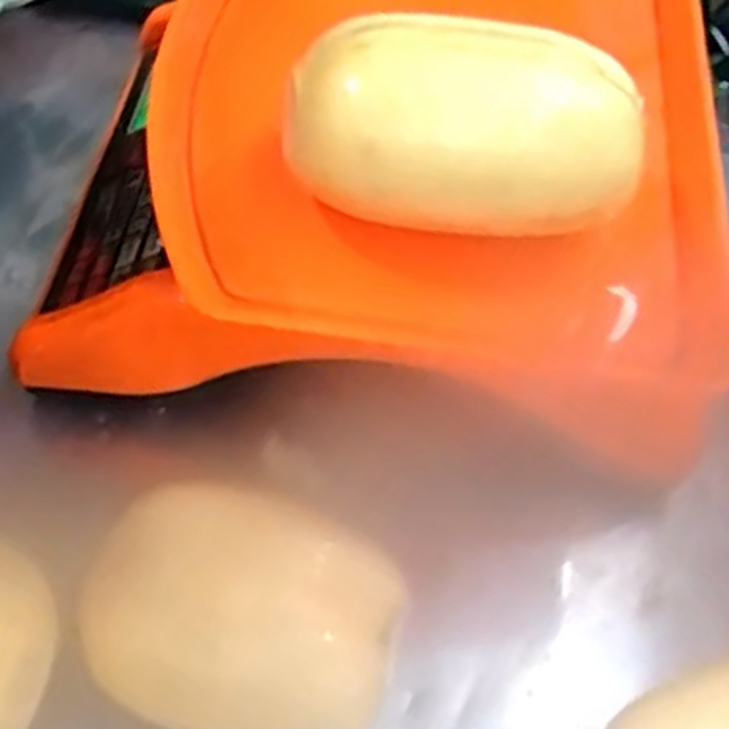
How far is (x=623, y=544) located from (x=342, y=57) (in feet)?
0.754

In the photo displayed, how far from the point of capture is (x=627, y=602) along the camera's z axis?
40.3cm

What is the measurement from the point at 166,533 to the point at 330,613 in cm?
6.3

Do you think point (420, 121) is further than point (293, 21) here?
No

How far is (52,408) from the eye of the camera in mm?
443

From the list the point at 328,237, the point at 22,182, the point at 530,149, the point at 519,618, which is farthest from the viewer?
the point at 22,182

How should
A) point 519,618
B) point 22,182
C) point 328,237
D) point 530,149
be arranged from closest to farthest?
point 530,149
point 328,237
point 519,618
point 22,182

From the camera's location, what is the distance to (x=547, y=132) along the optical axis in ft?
1.008

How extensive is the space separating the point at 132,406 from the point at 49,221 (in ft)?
0.670

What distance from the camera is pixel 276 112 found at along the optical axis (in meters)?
0.385

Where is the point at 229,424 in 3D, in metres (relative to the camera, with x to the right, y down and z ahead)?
(-0.062, 0.027, 0.445)

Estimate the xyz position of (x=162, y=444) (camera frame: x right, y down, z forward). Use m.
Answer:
(-0.093, 0.036, 0.445)

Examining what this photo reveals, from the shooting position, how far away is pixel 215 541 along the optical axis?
1.118 feet

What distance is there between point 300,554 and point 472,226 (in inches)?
5.01

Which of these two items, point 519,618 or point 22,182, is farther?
point 22,182

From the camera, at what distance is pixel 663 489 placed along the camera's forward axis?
16.40 inches

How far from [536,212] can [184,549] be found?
0.543ft

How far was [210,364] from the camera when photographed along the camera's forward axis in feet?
1.290

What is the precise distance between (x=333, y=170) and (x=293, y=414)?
0.142 m

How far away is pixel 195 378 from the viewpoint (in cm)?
40.0

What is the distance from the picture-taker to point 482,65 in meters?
0.313

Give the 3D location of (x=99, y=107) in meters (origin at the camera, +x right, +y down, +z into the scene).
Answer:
(-0.166, -0.161, 0.598)

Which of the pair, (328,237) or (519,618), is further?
(519,618)
